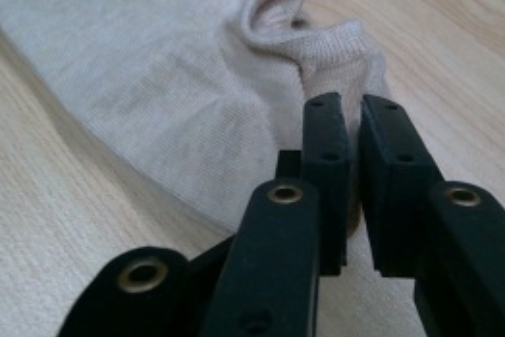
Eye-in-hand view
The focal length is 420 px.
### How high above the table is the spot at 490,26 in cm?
0.0

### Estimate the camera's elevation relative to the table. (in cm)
12.1

